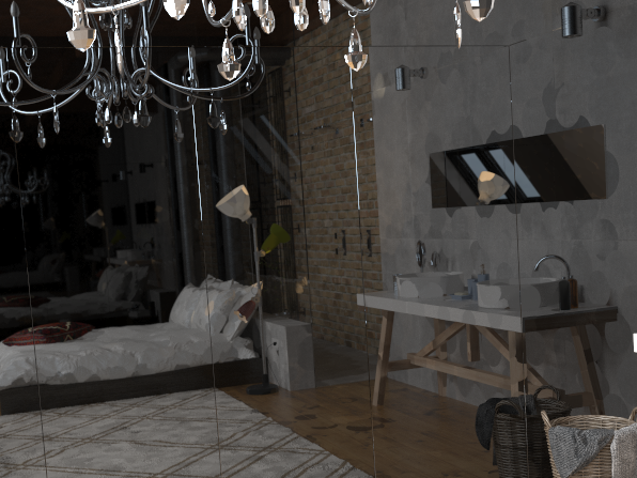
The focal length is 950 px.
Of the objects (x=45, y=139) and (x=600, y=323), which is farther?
(x=600, y=323)

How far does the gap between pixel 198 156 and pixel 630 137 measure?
2020 millimetres

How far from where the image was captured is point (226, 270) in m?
3.69

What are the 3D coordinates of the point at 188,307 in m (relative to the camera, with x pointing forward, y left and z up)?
(3.64, 0.50, -0.26)

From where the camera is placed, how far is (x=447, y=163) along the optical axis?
404 centimetres

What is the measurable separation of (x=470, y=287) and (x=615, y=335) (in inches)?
31.4

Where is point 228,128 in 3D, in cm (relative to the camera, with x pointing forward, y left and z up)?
(369, 35, 42)

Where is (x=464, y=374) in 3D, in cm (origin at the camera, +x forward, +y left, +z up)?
(408, -63, -59)

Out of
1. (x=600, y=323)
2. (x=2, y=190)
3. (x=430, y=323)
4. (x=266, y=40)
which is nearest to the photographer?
(x=2, y=190)

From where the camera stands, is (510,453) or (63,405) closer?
(63,405)

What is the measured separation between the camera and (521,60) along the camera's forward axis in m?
4.17

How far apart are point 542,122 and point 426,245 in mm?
774

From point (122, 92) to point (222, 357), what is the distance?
1.07 m

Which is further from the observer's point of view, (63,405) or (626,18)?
(626,18)

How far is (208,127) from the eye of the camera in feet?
12.0

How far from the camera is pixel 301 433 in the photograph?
381 cm

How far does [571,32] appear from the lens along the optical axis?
426cm

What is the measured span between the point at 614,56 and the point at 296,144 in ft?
5.18

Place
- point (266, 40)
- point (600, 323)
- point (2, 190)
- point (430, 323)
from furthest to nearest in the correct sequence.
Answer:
point (600, 323)
point (430, 323)
point (266, 40)
point (2, 190)

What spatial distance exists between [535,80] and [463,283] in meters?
0.94

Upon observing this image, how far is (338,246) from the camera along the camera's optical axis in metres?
3.86

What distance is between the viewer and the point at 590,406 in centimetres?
432

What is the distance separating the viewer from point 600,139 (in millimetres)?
4317
